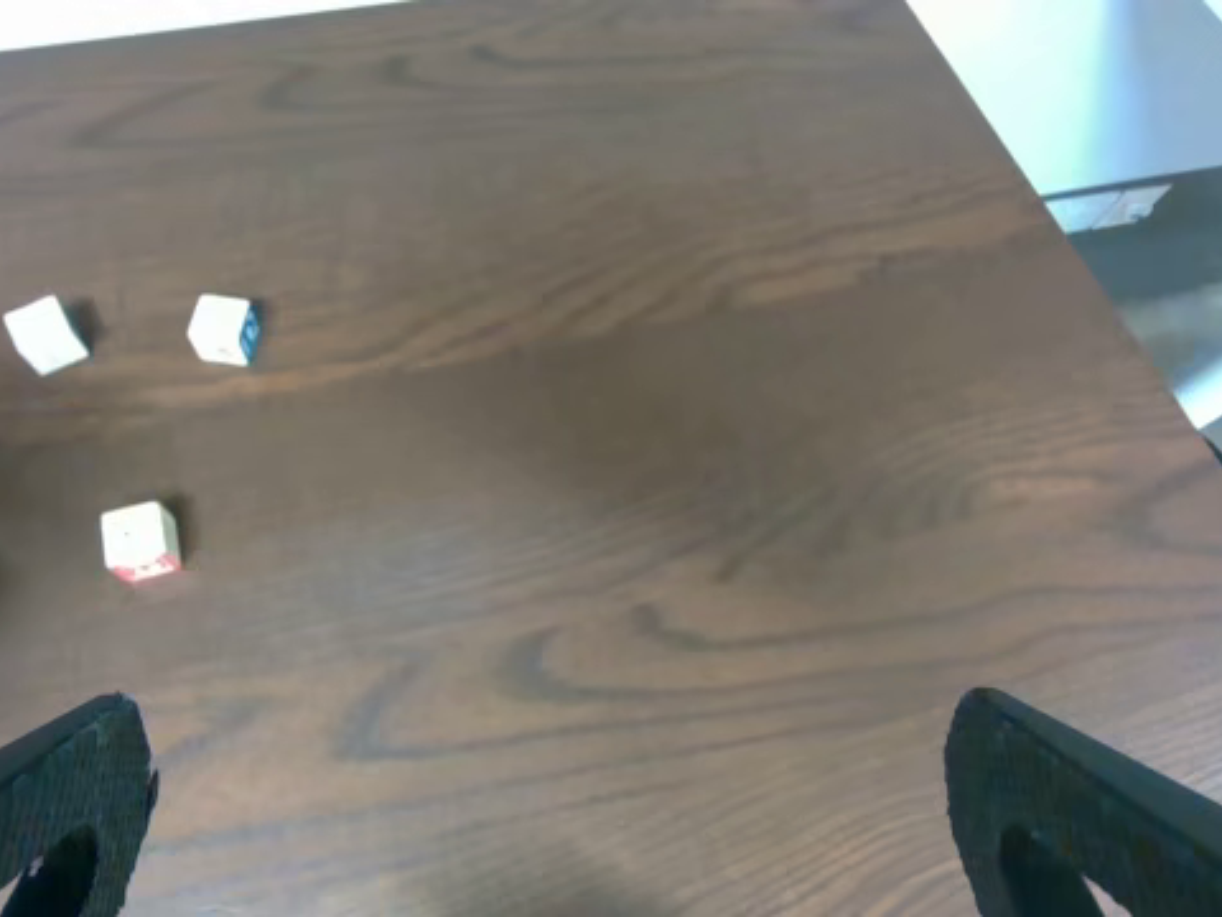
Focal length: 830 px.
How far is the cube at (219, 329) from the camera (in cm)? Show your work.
True span: about 3.9 cm
Opposite edges: (189, 325), (257, 335)
Apparent span = sqrt((257 - 189)^2 + (335 - 325)^2) = 69 px
Distance from the camera = focal length * true span / apparent span = 830 * 3.9 / 69 = 46.9 cm
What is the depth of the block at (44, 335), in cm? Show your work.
True span: about 4.1 cm
Opposite edges: (29, 304), (61, 368)
Apparent span = sqrt((61 - 29)^2 + (368 - 304)^2) = 72 px
Distance from the camera = focal length * true span / apparent span = 830 * 4.1 / 72 = 47.3 cm
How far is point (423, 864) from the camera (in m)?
0.405
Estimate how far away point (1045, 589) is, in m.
0.487
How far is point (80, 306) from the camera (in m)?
0.530
